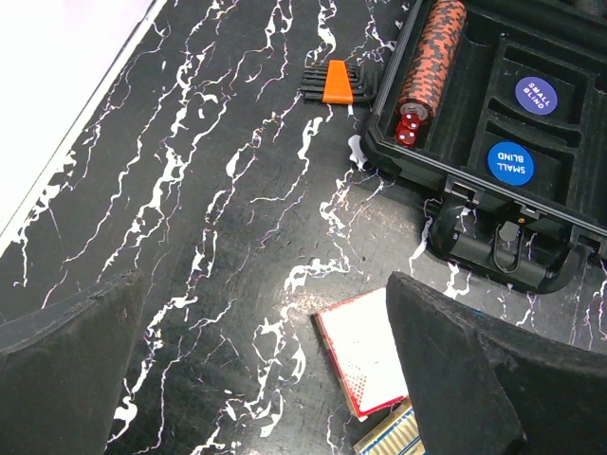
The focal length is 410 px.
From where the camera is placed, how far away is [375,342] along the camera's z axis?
1.151 ft

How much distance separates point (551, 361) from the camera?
0.07 m

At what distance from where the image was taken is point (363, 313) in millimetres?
356

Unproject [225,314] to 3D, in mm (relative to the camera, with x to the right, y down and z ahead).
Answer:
(-69, 77, 357)

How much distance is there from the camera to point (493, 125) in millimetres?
434

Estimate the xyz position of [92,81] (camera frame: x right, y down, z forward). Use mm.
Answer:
(-213, -148, 396)

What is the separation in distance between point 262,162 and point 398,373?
229 mm

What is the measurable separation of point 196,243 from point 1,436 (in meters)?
0.31

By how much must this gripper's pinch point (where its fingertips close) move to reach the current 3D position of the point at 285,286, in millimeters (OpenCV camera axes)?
(-2, 35, 225)

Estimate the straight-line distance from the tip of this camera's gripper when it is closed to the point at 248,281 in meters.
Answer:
0.23

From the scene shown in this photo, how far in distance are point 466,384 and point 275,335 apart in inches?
11.02

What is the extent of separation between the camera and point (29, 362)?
0.07 meters

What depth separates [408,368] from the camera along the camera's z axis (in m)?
0.13

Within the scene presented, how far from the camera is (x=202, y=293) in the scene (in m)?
0.36

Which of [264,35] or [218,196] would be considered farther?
[264,35]

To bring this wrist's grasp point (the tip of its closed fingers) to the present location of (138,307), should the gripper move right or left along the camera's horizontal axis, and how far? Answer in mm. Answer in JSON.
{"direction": "left", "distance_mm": 45}

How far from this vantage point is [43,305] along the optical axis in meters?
0.33

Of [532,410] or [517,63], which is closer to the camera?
[532,410]

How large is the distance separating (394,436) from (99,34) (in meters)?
0.46

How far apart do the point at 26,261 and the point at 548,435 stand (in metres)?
0.39

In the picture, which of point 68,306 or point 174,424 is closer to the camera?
point 68,306

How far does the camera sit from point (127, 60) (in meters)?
0.41

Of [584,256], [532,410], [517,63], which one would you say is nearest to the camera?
[532,410]

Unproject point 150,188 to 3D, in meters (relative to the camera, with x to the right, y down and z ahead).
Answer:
(-0.145, -0.037, 0.378)

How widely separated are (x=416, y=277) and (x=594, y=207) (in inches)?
7.61

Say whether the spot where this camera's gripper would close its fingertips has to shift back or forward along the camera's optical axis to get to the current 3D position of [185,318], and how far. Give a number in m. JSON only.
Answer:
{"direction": "forward", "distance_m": 0.202}

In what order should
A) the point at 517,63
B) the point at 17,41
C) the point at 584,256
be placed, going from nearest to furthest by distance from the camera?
the point at 17,41 < the point at 584,256 < the point at 517,63
